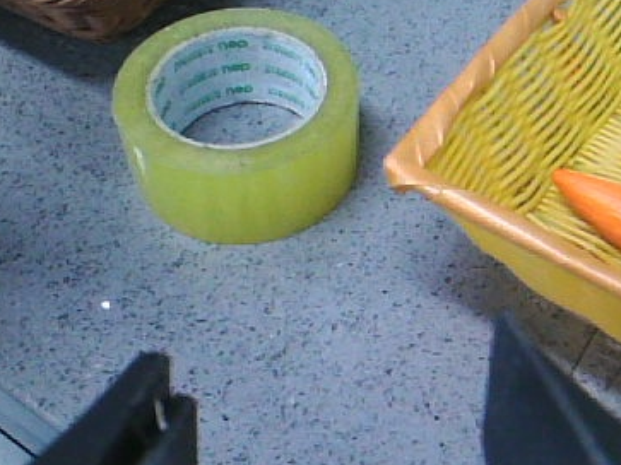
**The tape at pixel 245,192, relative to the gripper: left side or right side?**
left

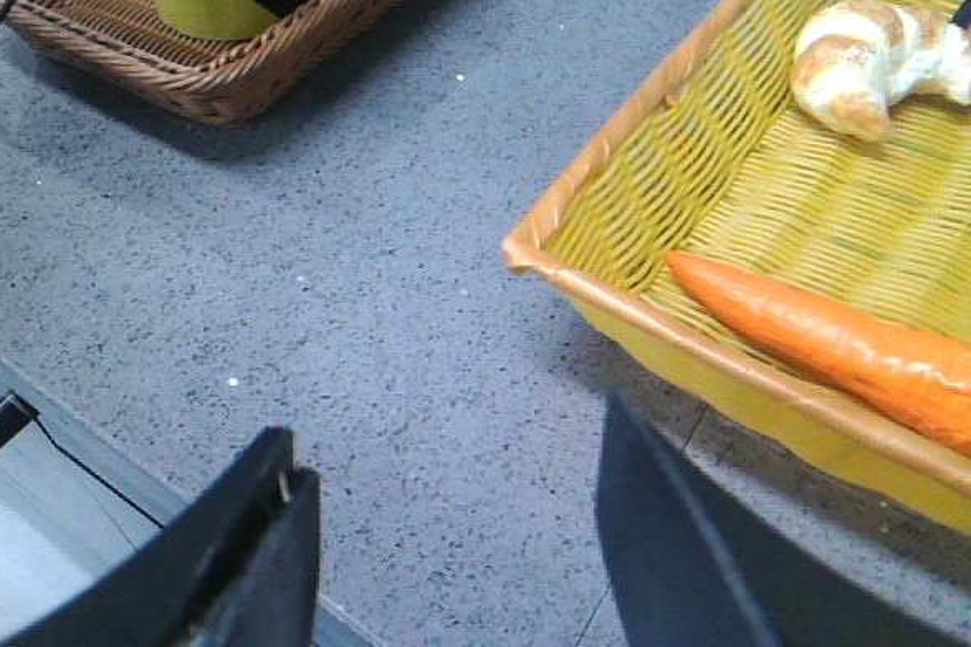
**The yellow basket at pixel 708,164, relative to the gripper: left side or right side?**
right

